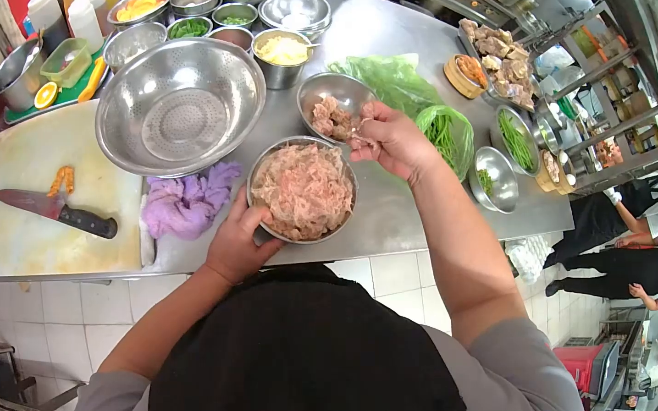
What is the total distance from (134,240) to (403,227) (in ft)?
1.61

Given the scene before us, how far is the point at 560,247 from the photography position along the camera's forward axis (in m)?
1.37

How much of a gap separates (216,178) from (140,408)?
37.3 centimetres

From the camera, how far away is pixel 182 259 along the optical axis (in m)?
0.41

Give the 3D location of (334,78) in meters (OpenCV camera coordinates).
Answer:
(0.011, -0.241, 0.496)

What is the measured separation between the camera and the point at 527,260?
1.21m

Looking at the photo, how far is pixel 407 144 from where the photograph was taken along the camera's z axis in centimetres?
34.8

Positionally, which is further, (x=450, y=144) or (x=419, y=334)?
(x=450, y=144)

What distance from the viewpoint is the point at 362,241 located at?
0.52 m

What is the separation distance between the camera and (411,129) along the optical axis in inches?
13.97

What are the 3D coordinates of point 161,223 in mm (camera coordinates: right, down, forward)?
(-267, 22, 392)

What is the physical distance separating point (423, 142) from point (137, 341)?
16.95 inches

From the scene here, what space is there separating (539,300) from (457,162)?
6.514 feet

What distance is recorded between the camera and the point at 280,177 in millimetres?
415

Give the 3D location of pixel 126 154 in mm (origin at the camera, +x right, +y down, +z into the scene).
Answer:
(-299, -85, 337)

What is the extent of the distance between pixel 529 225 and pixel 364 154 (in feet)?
3.51

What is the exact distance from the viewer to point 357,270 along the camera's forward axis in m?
1.36

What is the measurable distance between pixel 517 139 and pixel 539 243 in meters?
0.94

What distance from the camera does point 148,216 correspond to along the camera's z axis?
14.26 inches
